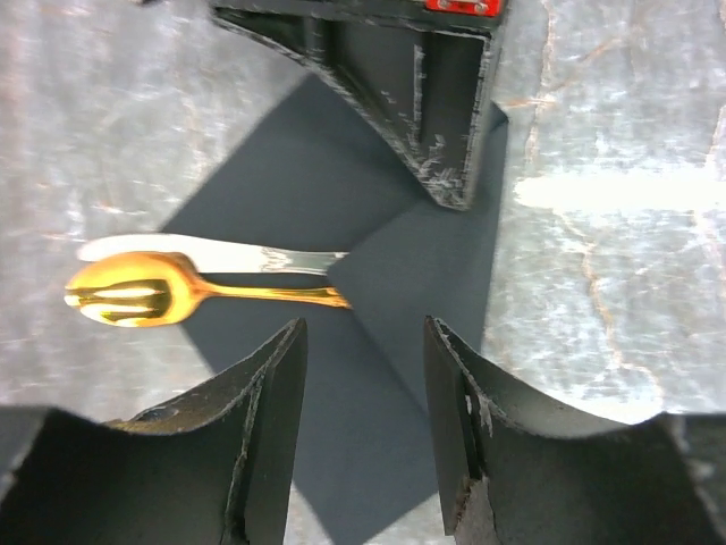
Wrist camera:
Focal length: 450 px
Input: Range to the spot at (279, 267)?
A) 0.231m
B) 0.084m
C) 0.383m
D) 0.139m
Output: A)
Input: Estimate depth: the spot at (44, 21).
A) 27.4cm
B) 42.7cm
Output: A)
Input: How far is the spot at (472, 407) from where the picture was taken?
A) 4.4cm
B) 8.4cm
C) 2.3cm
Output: B)
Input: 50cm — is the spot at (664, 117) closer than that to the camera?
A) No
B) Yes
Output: B)
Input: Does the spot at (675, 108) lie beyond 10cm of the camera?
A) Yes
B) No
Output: A)
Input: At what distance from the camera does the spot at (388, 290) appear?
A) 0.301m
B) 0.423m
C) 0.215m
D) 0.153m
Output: C)
